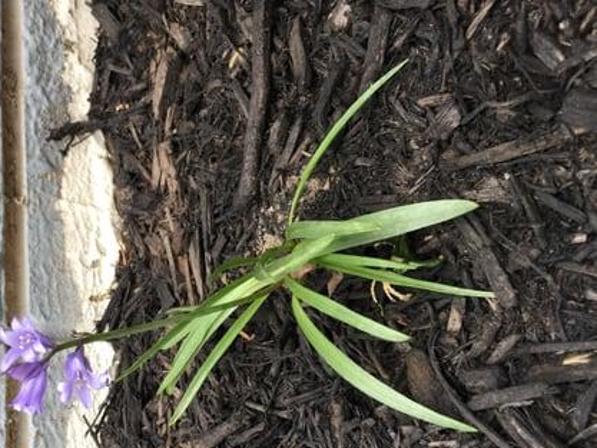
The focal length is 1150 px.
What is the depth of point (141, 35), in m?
0.654
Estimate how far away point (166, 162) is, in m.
0.636
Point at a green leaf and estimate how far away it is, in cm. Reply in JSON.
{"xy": [385, 222], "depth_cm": 52.7}
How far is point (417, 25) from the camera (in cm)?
54.7
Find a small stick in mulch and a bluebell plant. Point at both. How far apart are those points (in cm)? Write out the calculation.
Small stick in mulch: at (508, 151), depth: about 52.2 cm
Bluebell plant: at (252, 294), depth: about 56.6 cm
Offset in the image plane: about 13.2 cm
Depth offset = 56.6 - 52.2 = 4.4 cm
Total distance = sqrt(offset in the image plane^2 + depth offset^2) = sqrt(13.2^2 + 4.4^2) = 13.9 cm
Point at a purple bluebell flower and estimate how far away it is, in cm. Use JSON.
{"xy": [80, 378], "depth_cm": 57.0}
